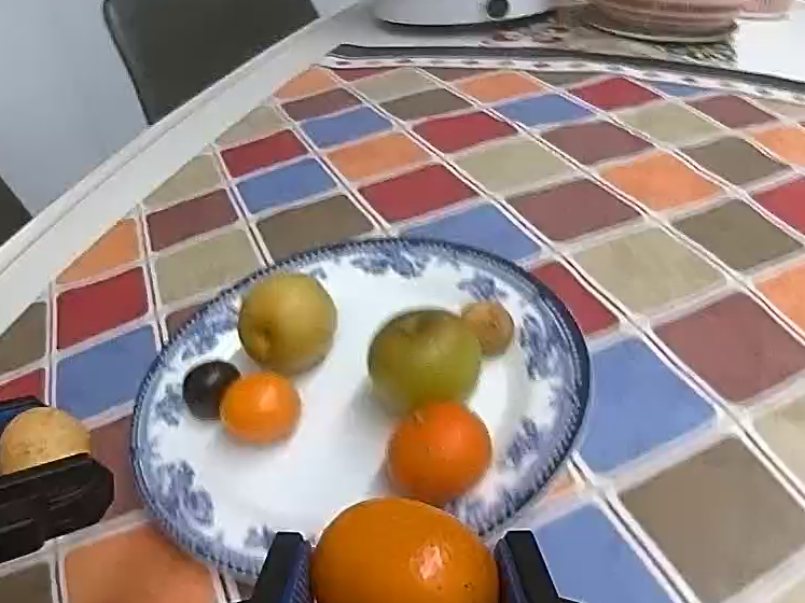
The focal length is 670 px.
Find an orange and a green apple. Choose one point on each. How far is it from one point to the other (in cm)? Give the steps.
Orange: at (401, 575), depth: about 10.6 cm
Green apple: at (425, 356), depth: about 26.8 cm
Difference in the image plane: about 4.1 cm
Depth difference = 26.8 - 10.6 = 16.2 cm
Total distance = sqrt(difference in the image plane^2 + depth difference^2) = sqrt(4.1^2 + 16.2^2) = 16.7 cm
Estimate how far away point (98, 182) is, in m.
0.56
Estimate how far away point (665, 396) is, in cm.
28.9
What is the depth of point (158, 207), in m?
0.49
